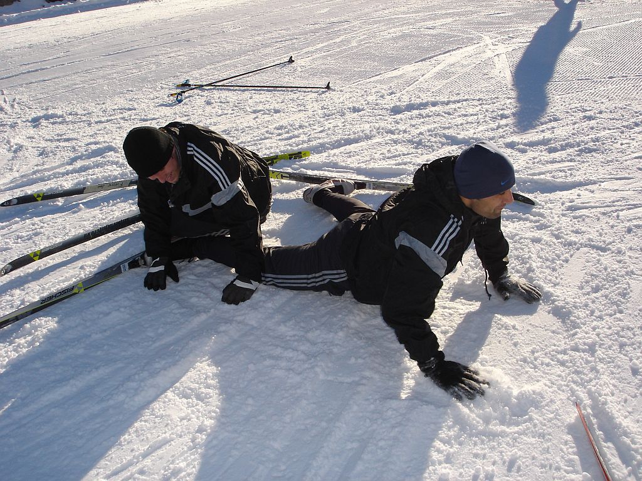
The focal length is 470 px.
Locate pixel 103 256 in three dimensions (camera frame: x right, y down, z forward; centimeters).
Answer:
(-171, 13, 365)

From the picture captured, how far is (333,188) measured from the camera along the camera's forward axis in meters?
3.93

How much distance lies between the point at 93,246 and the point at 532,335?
329cm

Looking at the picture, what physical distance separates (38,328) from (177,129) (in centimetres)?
153

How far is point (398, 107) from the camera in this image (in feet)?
19.0

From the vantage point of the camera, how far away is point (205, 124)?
5902 mm

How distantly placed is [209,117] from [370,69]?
8.79 ft

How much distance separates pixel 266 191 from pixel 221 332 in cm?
122

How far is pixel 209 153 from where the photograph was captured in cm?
294

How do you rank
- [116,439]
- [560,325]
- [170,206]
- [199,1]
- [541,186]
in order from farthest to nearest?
[199,1]
[541,186]
[170,206]
[560,325]
[116,439]

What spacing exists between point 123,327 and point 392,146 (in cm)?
326

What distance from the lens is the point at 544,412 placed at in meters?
2.20

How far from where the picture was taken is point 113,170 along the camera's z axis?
192 inches

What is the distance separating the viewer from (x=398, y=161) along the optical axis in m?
4.65

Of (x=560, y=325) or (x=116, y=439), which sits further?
(x=560, y=325)

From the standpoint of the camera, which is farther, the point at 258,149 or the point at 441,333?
the point at 258,149

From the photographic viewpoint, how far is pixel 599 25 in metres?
7.77

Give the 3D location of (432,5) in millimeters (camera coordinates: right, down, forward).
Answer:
(2513, -5272, 10461)

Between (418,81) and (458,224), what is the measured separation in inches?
191

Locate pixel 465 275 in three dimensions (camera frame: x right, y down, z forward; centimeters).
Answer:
(97, 23, 313)

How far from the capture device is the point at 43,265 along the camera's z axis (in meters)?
3.60

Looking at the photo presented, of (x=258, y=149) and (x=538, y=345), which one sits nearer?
(x=538, y=345)

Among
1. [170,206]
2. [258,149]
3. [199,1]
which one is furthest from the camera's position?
[199,1]
